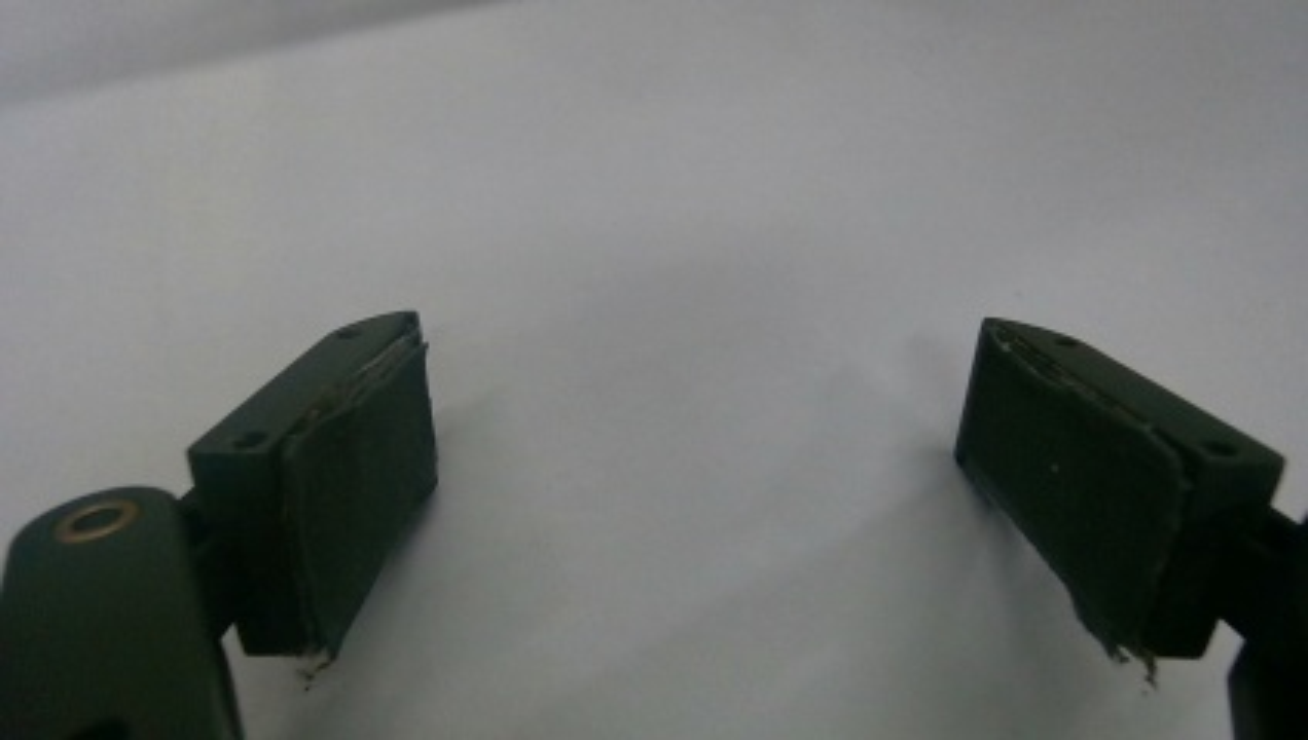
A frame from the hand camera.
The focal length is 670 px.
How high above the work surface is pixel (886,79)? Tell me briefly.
Relative to the work surface, the height of pixel (886,79) is 0 millimetres.
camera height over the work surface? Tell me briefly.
The camera is 97 millimetres above the work surface.
